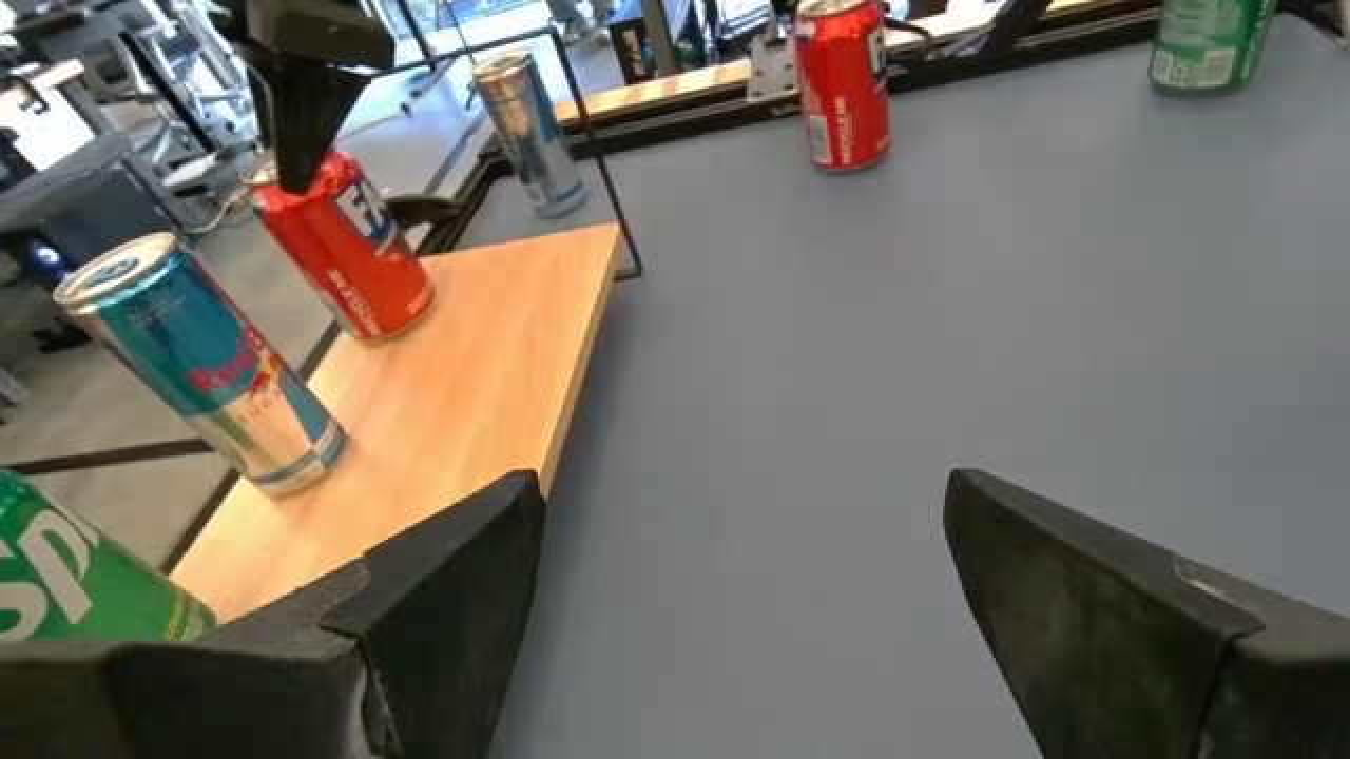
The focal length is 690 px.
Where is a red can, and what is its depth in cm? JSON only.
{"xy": [840, 114], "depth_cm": 53.1}
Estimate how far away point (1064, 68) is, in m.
0.602
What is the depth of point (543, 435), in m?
0.352
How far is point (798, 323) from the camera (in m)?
0.442
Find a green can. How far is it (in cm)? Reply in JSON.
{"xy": [1211, 30], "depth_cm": 47.4}
